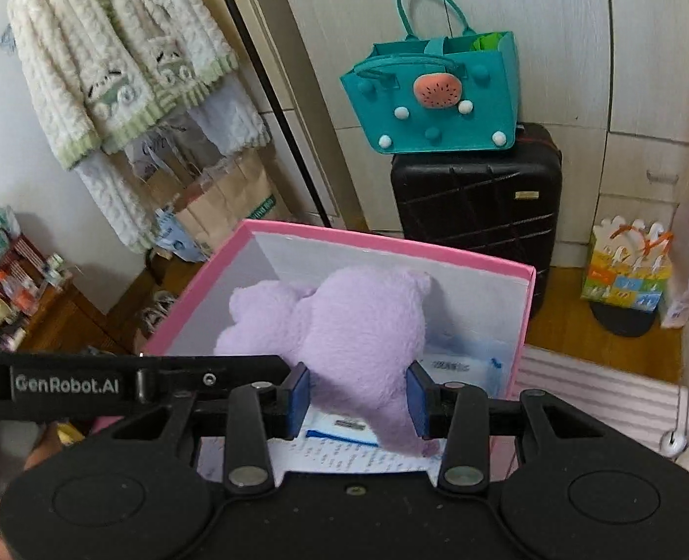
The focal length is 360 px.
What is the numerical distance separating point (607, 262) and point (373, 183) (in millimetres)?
695

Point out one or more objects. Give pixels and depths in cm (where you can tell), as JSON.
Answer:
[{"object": "open pink box", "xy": [527, 302]}, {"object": "lilac plush toy", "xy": [360, 327], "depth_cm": 14.3}]

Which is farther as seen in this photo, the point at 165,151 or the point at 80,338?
the point at 165,151

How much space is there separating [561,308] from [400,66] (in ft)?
2.598

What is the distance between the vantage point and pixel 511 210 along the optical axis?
666mm

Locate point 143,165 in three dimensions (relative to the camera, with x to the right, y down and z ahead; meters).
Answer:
(-0.820, -0.470, 1.280)

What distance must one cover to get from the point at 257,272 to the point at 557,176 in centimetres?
60.1

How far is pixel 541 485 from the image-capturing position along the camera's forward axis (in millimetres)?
47

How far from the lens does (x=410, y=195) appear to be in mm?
732

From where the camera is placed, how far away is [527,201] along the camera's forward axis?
639mm

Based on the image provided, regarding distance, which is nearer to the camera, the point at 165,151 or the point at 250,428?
the point at 250,428

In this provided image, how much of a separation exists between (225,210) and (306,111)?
15.72 inches

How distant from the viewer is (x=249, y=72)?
974mm

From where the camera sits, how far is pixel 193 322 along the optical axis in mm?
237

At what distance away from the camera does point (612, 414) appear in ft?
0.640

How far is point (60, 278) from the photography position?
2.978 feet

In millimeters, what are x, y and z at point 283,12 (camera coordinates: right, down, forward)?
(-182, -778, 843)

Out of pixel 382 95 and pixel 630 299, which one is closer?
pixel 382 95
